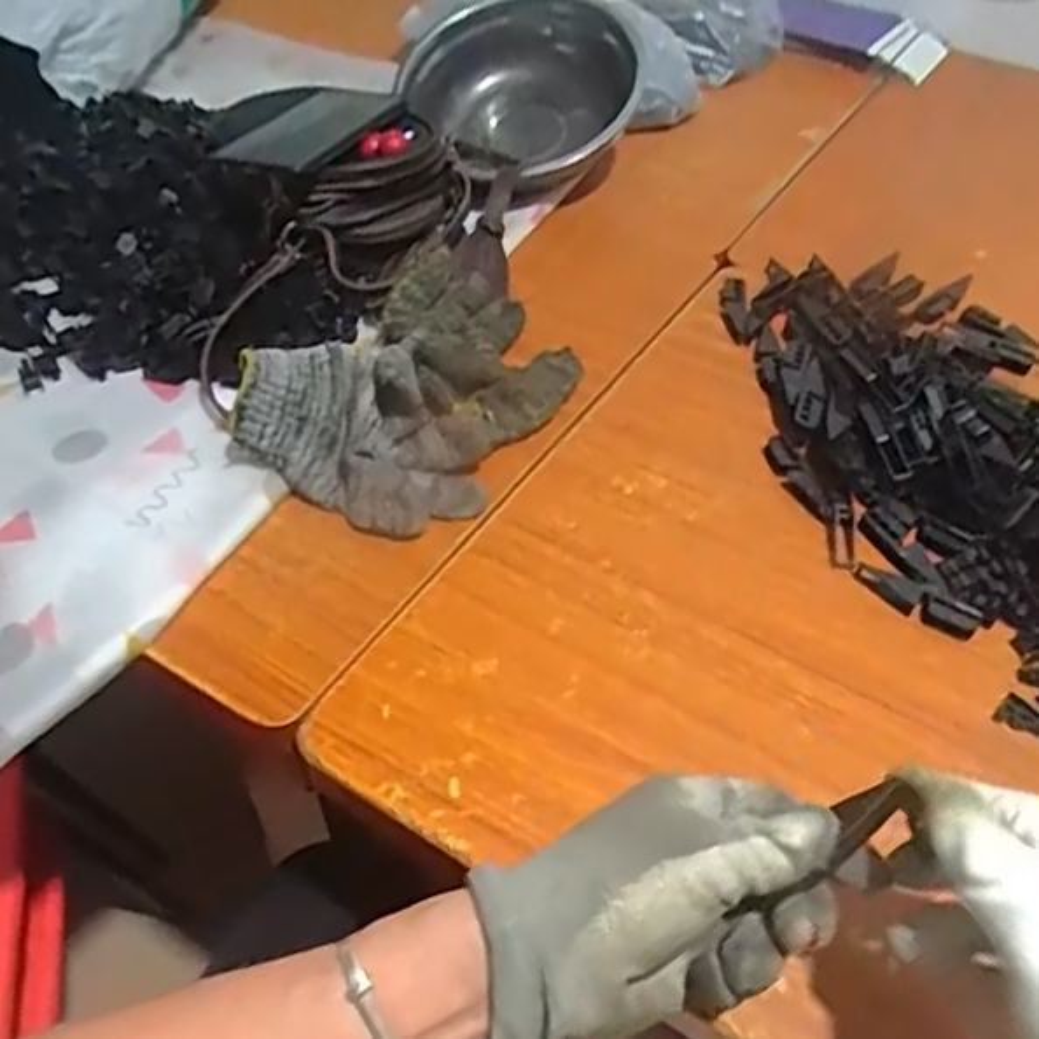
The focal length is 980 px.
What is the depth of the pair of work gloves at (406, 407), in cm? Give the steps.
Edges: (482, 278), (305, 499)
Actual size ≈ 17.9 cm
Size in pixels = √((482 - 305)² + (499 - 278)²) = 283 px
Distance = focal length × actual size / size in pixels = 980 × 17.9 / 283 = 62.0 cm
